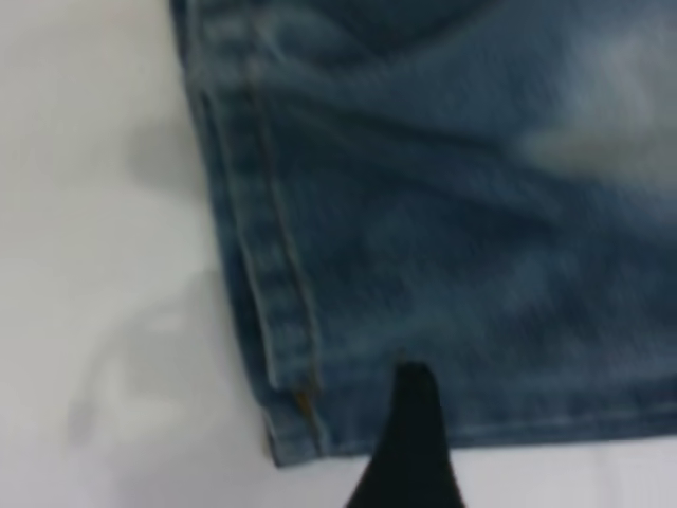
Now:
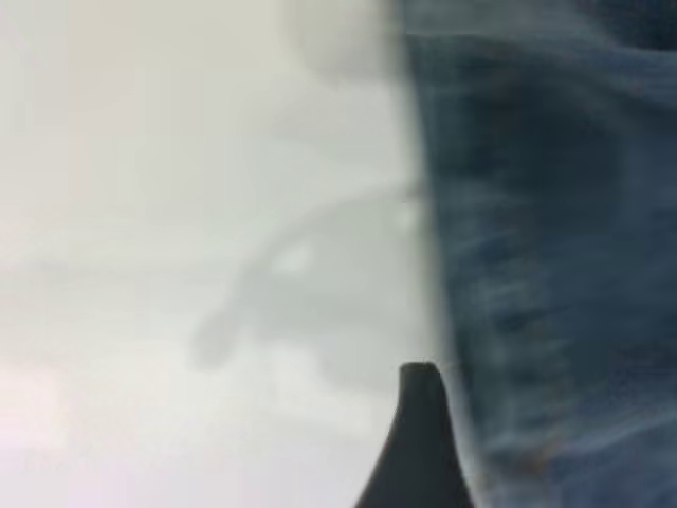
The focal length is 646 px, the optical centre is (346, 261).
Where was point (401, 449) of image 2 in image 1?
on the gripper
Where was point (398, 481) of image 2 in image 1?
on the gripper
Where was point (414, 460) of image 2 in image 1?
on the gripper
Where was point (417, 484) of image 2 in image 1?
on the gripper
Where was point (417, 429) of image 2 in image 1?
on the gripper
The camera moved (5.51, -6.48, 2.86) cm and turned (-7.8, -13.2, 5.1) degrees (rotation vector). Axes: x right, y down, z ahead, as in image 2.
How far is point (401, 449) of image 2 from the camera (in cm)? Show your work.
In image 1: it moves with the camera, so can't triangulate
Estimated depth: about 9.4 cm
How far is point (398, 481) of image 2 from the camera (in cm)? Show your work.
In image 1: it moves with the camera, so can't triangulate
Estimated depth: about 8.6 cm
